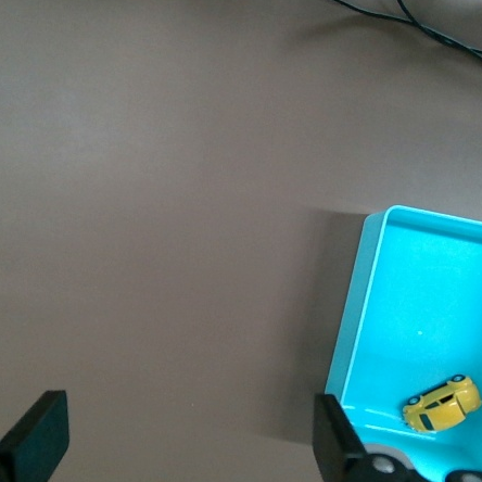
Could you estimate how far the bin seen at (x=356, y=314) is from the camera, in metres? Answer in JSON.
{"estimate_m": 0.513}
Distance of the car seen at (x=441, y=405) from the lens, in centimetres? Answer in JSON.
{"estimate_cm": 56.1}
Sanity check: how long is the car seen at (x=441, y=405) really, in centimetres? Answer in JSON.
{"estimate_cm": 10.4}
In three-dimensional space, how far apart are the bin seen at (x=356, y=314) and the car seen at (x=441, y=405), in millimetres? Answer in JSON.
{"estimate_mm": 191}
